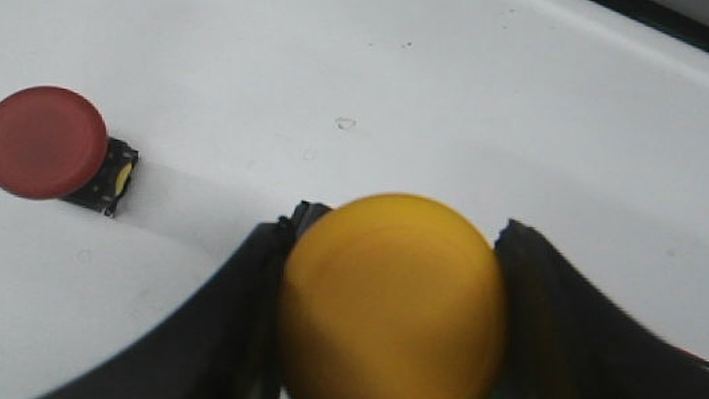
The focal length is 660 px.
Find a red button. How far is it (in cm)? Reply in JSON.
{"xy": [47, 147], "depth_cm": 21.8}
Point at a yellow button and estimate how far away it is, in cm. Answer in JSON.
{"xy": [391, 321], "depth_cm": 10.3}
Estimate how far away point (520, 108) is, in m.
0.34
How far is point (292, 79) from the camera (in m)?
0.32
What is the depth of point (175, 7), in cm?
31.4
